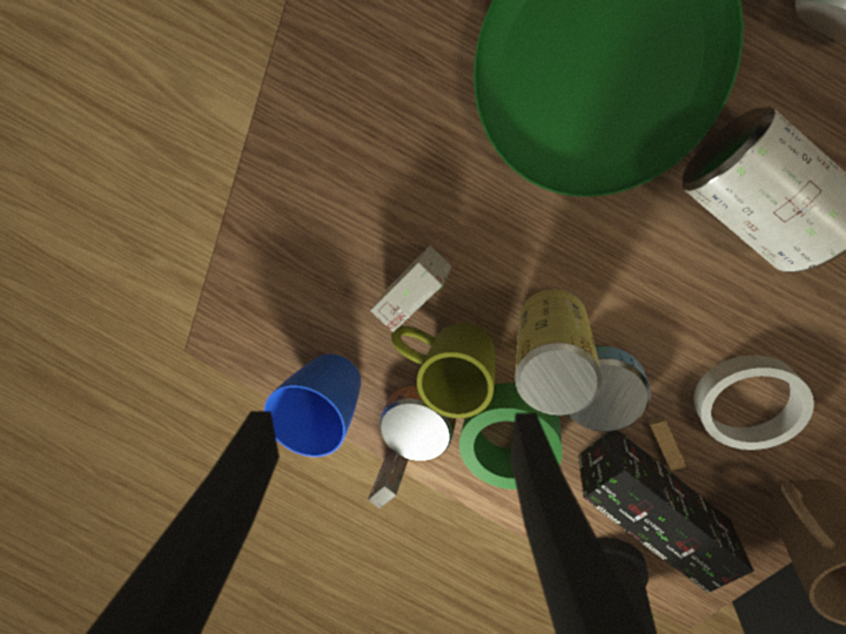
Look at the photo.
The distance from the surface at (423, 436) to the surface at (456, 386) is 73 mm.
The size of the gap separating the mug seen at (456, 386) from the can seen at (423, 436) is 26 mm.
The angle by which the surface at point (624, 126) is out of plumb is 90 deg.
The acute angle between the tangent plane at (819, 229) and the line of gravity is 85 deg.
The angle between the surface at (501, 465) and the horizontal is 90 deg.
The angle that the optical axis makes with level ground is 62 deg.
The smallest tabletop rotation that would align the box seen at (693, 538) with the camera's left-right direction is 37 deg.
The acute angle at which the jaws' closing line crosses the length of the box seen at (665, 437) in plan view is 61 deg.
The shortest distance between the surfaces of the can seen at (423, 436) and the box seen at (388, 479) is 16 mm.
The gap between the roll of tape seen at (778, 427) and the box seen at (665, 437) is 30 mm.
